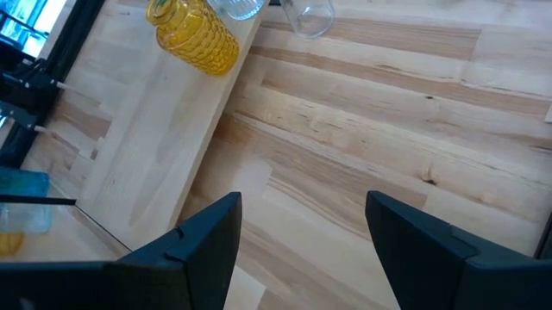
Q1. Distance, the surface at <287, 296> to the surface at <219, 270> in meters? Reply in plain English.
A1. Straight-line distance, the surface at <287, 296> to the surface at <219, 270>: 0.264 metres.

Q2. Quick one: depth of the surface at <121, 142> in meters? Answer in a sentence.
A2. The distance between the lens and the surface at <121, 142> is 0.421 metres.

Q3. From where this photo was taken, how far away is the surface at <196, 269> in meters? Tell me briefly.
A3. The surface at <196, 269> sits 0.061 metres from the camera.

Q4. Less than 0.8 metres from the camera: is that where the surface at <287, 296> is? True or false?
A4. True.

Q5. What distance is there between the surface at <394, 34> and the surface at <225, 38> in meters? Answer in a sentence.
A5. The segment joining the surface at <394, 34> and the surface at <225, 38> has a length of 0.201 metres.

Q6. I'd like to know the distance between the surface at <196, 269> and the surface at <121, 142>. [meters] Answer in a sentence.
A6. The real-world distance between the surface at <196, 269> and the surface at <121, 142> is approximately 0.427 metres.

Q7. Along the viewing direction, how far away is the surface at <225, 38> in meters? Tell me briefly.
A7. The surface at <225, 38> sits 0.335 metres from the camera.

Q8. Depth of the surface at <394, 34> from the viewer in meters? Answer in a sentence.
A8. The distance between the lens and the surface at <394, 34> is 0.328 metres.

